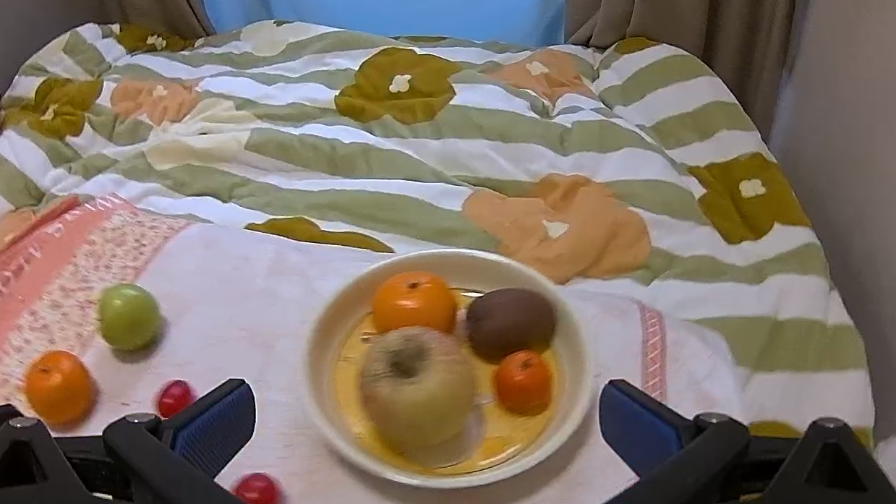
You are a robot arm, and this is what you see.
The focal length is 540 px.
(1) Before I do anything, I need to know how wide the small orange near column 525, row 382 is.
Solution: 0.039 metres
(2) Distance from camera: which is greater, the large yellowish apple near column 416, row 391 or the big orange near column 413, row 301?
Solution: the big orange
(3) how wide would u say the large yellowish apple near column 416, row 391 is
Solution: 0.066 metres
(4) Guess how far the small orange near column 525, row 382 is from the lens.
Solution: 0.337 metres
(5) In this picture, how far from the camera is the brown kiwi near column 510, row 322?
Solution: 0.368 metres
